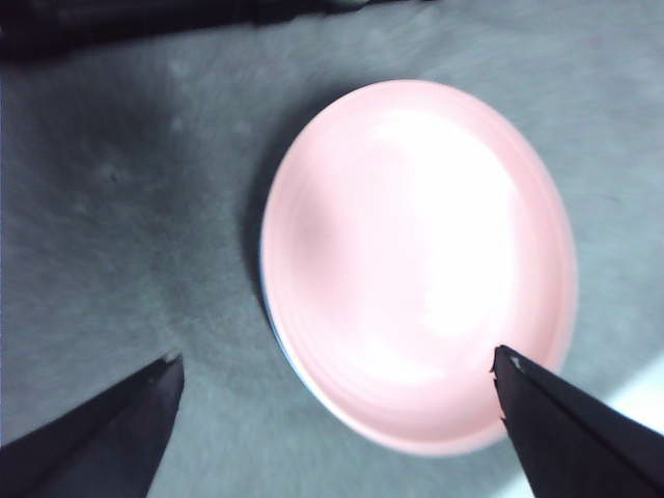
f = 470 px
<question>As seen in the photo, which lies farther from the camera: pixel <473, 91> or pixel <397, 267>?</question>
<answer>pixel <473, 91></answer>
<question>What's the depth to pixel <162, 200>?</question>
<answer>0.241 metres</answer>
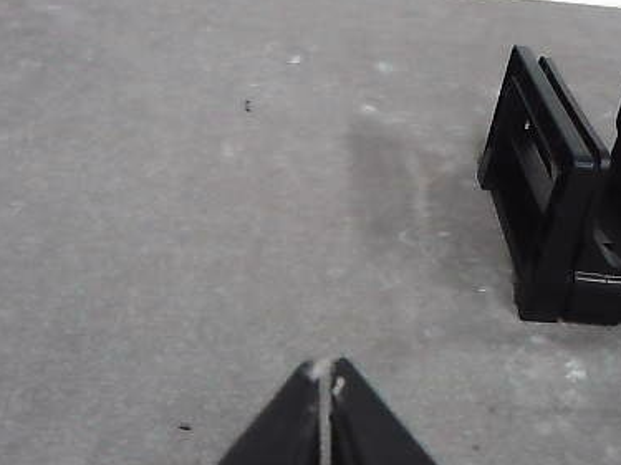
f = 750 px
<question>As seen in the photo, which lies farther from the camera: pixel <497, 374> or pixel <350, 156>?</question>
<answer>pixel <350, 156></answer>
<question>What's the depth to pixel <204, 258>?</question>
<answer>0.335 metres</answer>
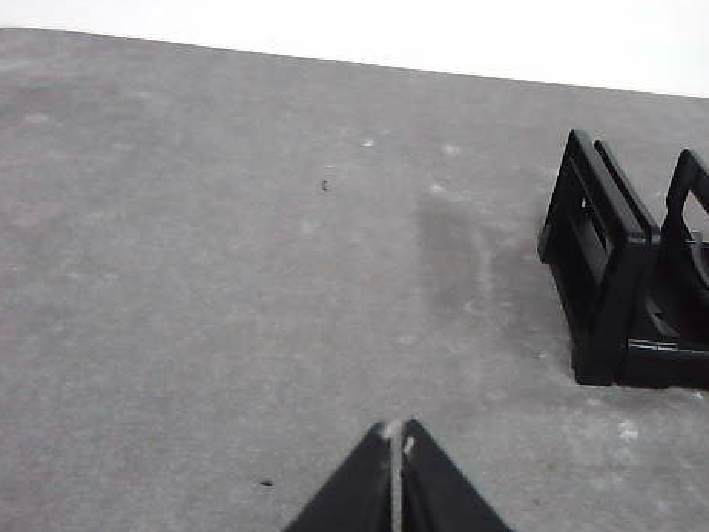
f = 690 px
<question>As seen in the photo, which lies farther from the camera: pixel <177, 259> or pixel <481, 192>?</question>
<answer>pixel <481, 192></answer>
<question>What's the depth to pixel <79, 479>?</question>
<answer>0.254 metres</answer>
